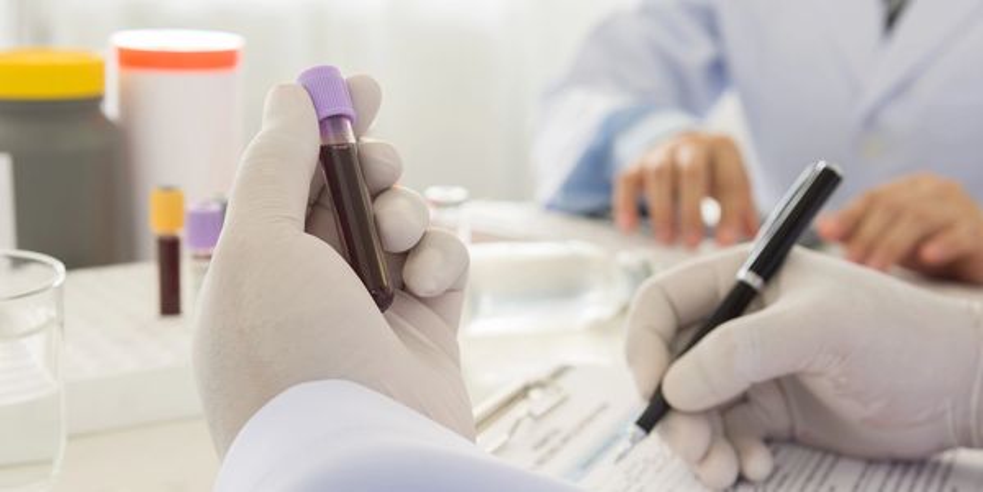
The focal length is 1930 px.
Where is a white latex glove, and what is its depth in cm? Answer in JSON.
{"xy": [318, 292], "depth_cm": 77.2}
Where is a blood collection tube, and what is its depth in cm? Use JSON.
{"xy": [346, 181], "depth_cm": 82.8}
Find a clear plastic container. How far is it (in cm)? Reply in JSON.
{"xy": [548, 286], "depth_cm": 119.4}
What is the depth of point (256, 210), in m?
0.791
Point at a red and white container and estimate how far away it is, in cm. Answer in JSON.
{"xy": [177, 113], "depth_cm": 124.3}
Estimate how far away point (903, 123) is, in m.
1.636
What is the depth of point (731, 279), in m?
0.999
